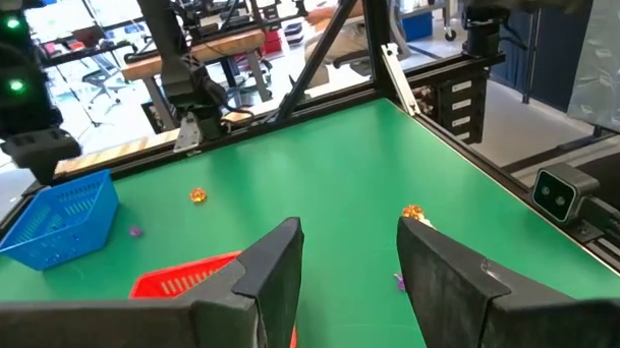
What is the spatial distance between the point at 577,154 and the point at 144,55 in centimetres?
223.1

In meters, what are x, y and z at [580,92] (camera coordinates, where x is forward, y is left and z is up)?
(1.605, -1.360, 0.412)

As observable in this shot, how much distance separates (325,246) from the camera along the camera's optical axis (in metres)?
0.371

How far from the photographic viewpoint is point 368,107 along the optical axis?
667 millimetres

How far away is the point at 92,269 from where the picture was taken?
429 mm

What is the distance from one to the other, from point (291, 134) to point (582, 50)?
1672 mm

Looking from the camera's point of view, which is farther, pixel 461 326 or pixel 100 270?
pixel 100 270

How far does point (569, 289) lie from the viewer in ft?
0.873

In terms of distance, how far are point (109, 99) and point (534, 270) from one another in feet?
13.413

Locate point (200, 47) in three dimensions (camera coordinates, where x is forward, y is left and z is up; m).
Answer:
(1.696, 0.560, 0.647)

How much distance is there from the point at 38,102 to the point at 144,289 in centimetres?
23.4

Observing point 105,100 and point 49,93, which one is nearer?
point 49,93

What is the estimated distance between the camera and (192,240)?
0.433 m

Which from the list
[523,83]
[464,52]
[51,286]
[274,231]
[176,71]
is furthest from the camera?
[523,83]

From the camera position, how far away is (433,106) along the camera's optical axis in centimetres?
70.8

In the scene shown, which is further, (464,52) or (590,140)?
(590,140)

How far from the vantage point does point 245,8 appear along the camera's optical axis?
193.4 cm

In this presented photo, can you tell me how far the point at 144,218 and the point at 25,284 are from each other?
0.157m

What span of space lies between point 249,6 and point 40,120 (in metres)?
1.785

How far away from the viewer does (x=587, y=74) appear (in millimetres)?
1535

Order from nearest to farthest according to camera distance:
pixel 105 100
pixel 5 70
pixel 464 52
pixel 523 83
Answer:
pixel 5 70 → pixel 464 52 → pixel 523 83 → pixel 105 100

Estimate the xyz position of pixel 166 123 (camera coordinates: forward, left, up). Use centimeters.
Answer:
(190.5, 82.0, 28.8)

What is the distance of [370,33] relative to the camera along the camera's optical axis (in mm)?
612
